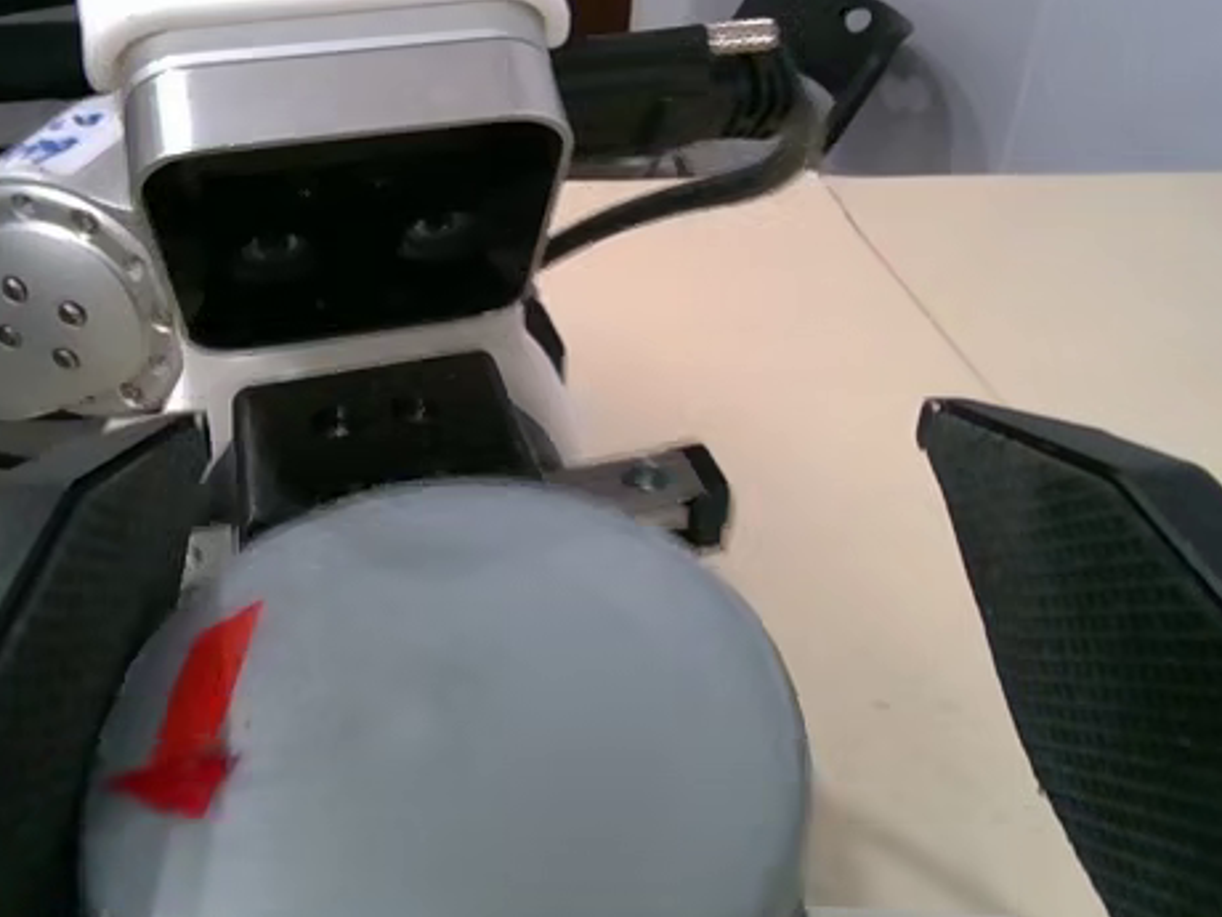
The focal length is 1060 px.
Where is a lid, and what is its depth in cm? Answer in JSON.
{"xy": [458, 740], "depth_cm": 6.9}
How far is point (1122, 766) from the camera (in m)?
0.07
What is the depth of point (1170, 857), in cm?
6.7
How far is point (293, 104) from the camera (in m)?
0.10
